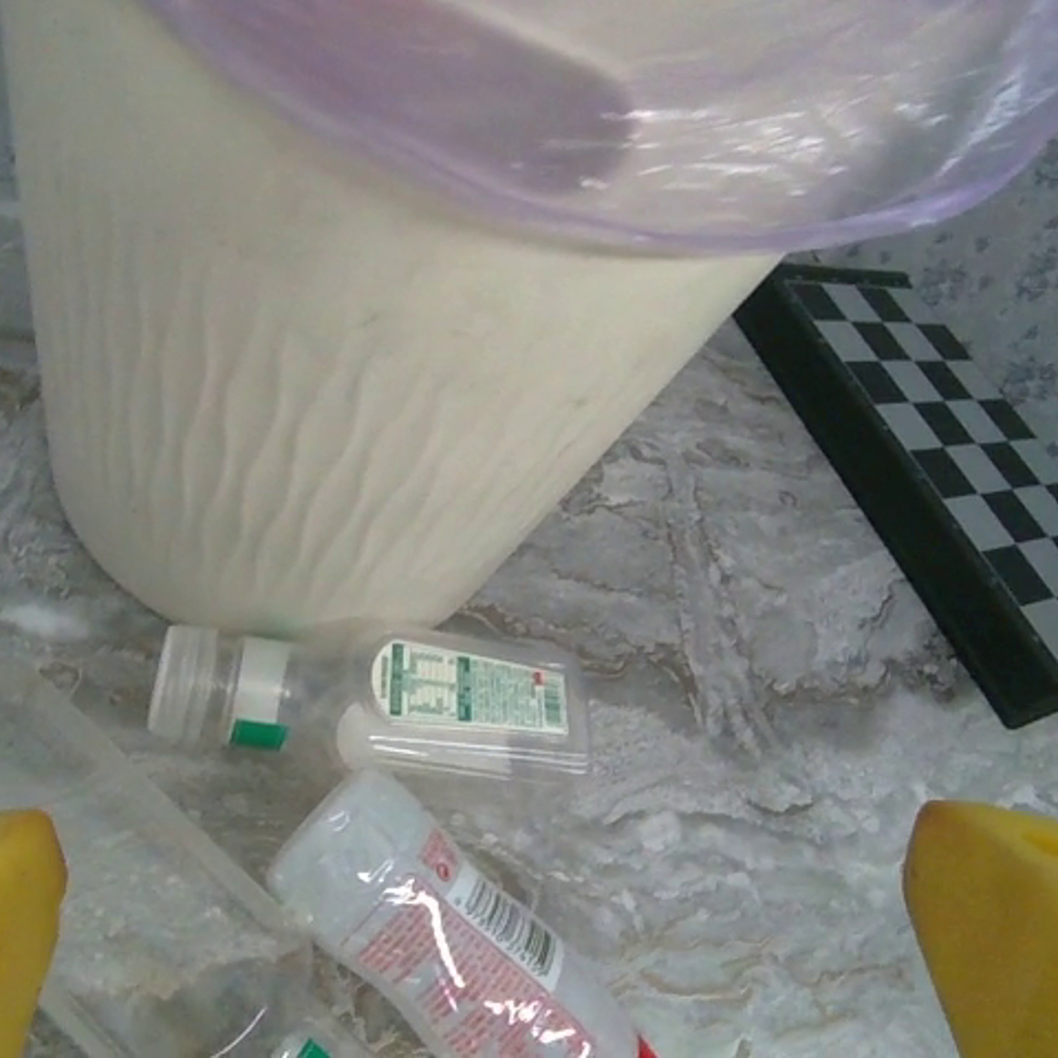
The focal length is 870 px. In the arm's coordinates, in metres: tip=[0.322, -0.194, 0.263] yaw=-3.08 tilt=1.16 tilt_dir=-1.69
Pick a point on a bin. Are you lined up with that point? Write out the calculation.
Bin: at (325, 419)
Going straight down, the gripper lands: below the image
Offset right in the image ≈ -0.013 m
Offset up in the image ≈ 0.136 m
Image right, in the arm's axes = (cos(yaw), sin(yaw)) = (cos(-3.08), sin(-3.08)) = (-0.998, -0.062)
Image up, in the arm's axes = (-sin(yaw), cos(yaw)) = (0.062, -0.998)
Move = offset right · image right + offset up · image up = -0.013 · (-0.998, -0.062) + 0.136 · (0.062, -0.998) = (0.021, -0.135) m
Target = tip + move = (0.322, -0.194) + (0.021, -0.135) = (0.343, -0.329) m
Distance to move = √(0.021² + (-0.135)²) = 0.137 m
Lined up (within 0.02 m)? 0.137 ≥ 0.02, so no
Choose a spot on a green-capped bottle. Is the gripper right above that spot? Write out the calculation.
Green-capped bottle: at (413, 702)
Going straight down, the gripper lands: below the image
Offset right in the image ≈ 0.047 m
Offset up in the image ≈ 0.117 m
Image right, in the arm's axes = (cos(yaw), sin(yaw)) = (cos(-3.08), sin(-3.08)) = (-0.998, -0.062)
Image up, in the arm's axes = (-sin(yaw), cos(yaw)) = (0.062, -0.998)
Move = offset right · image right + offset up · image up = 0.047 · (-0.998, -0.062) + 0.117 · (0.062, -0.998) = (-0.040, -0.120) m
Target = tip + move = (0.322, -0.194) + (-0.040, -0.120) = (0.282, -0.314) m
Distance to move = √((-0.040)² + (-0.120)²) = 0.126 m
Lined up (within 0.02 m)? 0.126 ≥ 0.02, so no
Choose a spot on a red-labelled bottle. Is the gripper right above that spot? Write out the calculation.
Red-labelled bottle: at (452, 922)
Going straight down, the gripper lands: below the image
Offset right in the image ≈ 0.065 m
Offset up in the image ≈ 0.045 m
Image right, in the arm's axes = (cos(yaw), sin(yaw)) = (cos(-3.08), sin(-3.08)) = (-0.998, -0.062)
Image up, in the arm's axes = (-sin(yaw), cos(yaw)) = (0.062, -0.998)
Move = offset right · image right + offset up · image up = 0.065 · (-0.998, -0.062) + 0.045 · (0.062, -0.998) = (-0.062, -0.049) m
Target = tip + move = (0.322, -0.194) + (-0.062, -0.049) = (0.260, -0.243) m
Distance to move = √((-0.062)² + (-0.049)²) = 0.079 m
Lined up (within 0.02 m)? 0.079 ≥ 0.02, so no
